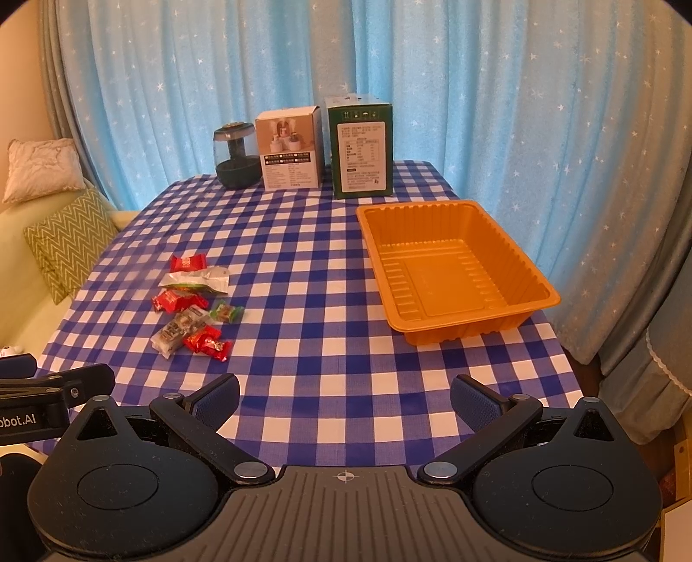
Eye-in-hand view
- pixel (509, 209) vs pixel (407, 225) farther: pixel (509, 209)
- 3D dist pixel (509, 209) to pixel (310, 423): 90.4 centimetres
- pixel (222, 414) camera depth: 10.5 centimetres
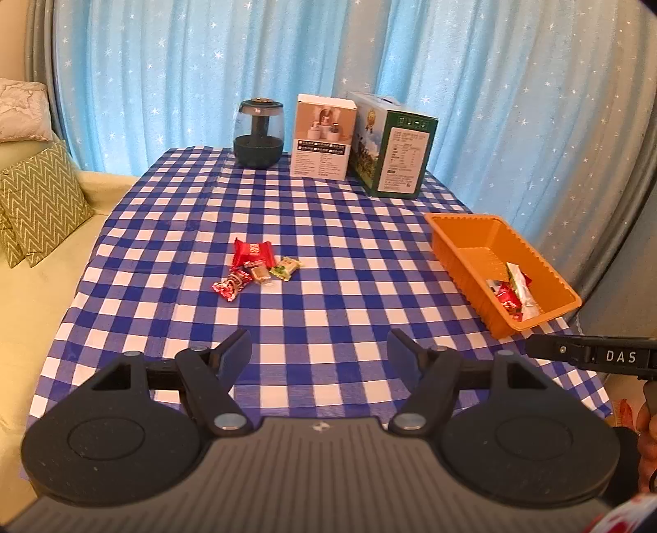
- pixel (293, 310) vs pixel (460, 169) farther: pixel (460, 169)
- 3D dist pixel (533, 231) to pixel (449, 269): 89.7 centimetres
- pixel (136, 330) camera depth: 31.4 centimetres
